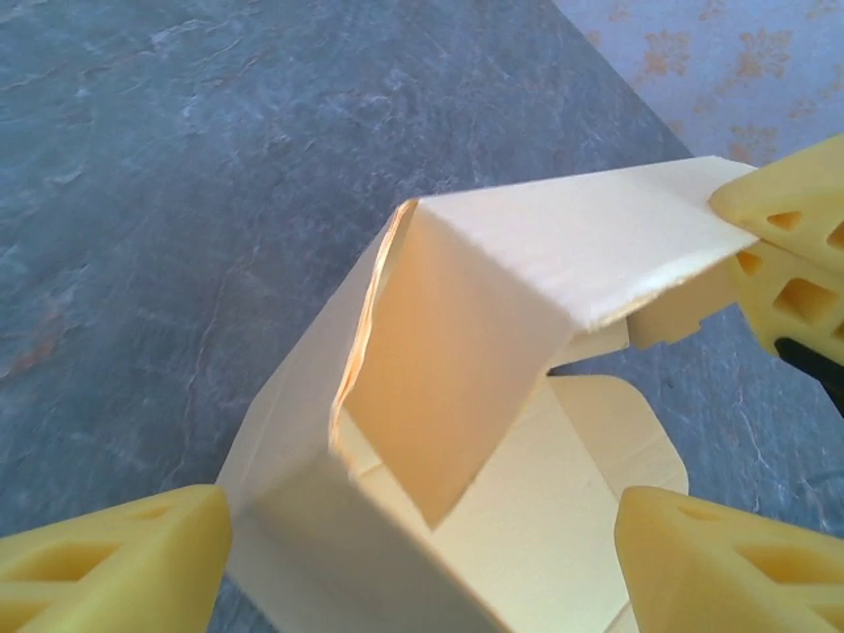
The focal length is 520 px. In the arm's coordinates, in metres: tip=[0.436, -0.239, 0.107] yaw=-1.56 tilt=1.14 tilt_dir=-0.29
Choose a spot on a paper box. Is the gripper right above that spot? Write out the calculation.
Paper box: pixel (462, 383)
Spot straight below the gripper: (422, 509)
Gap right in the picture ≈ -0.008 m (measured parallel to the ground, though from here the point appears right of the landing spot)
Gap up in the picture ≈ 0.014 m
Picture right, in the arm's axes = (cos(yaw), sin(yaw)) = (cos(-1.56), sin(-1.56)) = (0.011, -1.000)
Picture up, in the arm's axes = (-sin(yaw), cos(yaw)) = (1.000, 0.011)
Move = gap right × picture right + gap up × picture up = -0.008 × (0.011, -1.000) + 0.014 × (1.000, 0.011) = (0.014, 0.008) m
Target = tip + move = (0.436, -0.239) + (0.014, 0.008) = (0.450, -0.231) m
Length of the move = √(0.014² + 0.008²) = 0.016 m
Lined up (within 0.02 m)? 0.016 < 0.02, so yes
